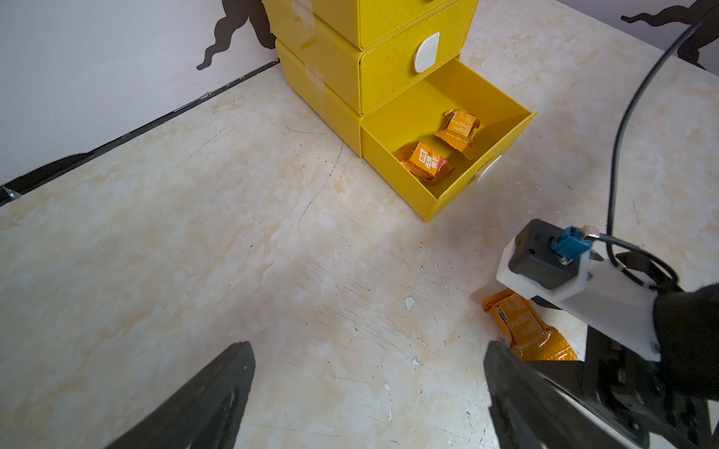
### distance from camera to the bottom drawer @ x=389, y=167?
31.3 centimeters.

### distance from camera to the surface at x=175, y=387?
25.0 centimeters.

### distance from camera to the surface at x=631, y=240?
31.0 centimeters.

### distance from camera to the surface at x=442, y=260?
30.2 centimeters.

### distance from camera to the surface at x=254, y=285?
29.2 centimeters.

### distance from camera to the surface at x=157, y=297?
28.8 centimeters.

